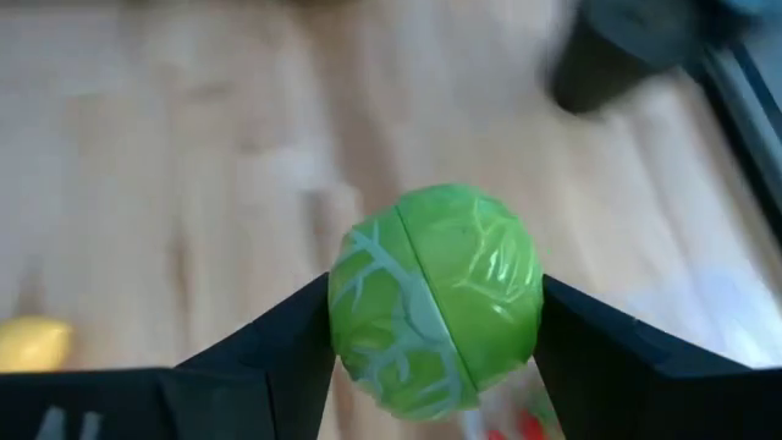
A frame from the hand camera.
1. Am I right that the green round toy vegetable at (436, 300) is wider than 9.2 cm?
no
